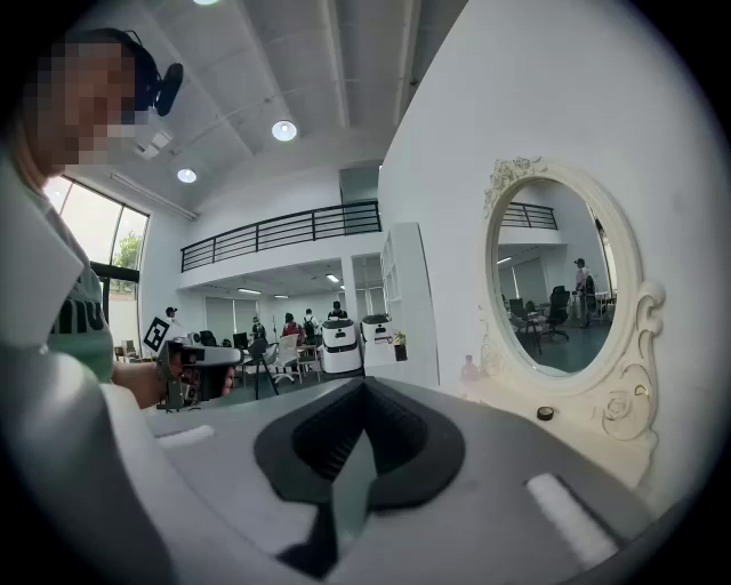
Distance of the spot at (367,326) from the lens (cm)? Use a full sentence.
The spot at (367,326) is at a depth of 267.3 centimeters.
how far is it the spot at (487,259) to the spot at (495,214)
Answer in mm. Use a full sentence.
The spot at (487,259) and the spot at (495,214) sit about 174 millimeters from each other.
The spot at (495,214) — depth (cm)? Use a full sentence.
The spot at (495,214) appears at a camera distance of 48.5 centimeters.
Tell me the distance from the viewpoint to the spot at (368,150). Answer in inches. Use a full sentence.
The estimated depth of the spot at (368,150) from the camera is 152.4 inches.
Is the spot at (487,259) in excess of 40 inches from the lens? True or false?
False.
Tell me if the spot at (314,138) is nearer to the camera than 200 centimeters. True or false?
False.
